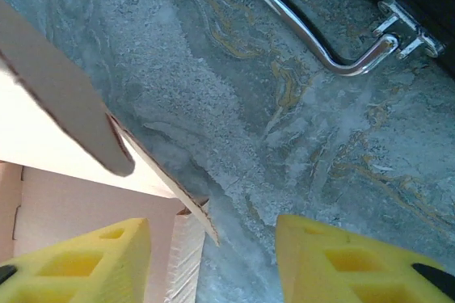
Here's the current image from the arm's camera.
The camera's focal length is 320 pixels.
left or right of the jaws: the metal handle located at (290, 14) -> Right
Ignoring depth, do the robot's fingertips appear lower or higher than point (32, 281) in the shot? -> Higher
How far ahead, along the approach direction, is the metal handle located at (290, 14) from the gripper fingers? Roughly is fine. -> 11 cm
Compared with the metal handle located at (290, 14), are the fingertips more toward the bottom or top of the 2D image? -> Bottom
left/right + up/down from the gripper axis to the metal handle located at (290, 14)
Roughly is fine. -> 4 cm to the right / 5 cm up
